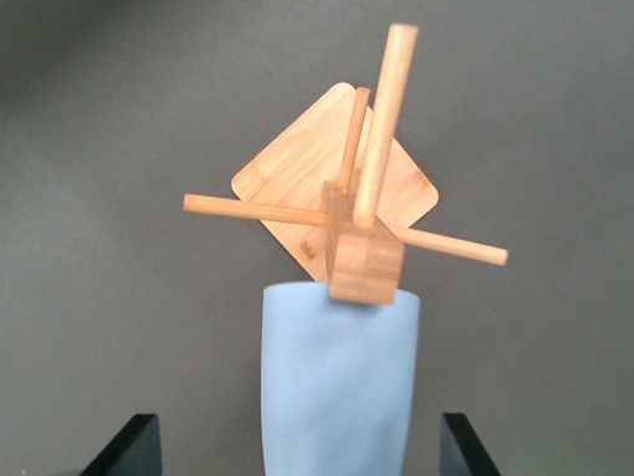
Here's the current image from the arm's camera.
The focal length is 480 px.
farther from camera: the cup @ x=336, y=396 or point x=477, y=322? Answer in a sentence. Point x=477, y=322 is more distant.
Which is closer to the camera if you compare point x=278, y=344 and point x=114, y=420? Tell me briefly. Point x=278, y=344, I think.
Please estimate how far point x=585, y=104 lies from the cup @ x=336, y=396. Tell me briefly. About 18.1 inches.
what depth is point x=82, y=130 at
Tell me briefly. Roughly 19.8 inches from the viewpoint.
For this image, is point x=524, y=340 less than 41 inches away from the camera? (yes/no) yes
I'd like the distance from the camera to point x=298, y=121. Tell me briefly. 19.5 inches or so.
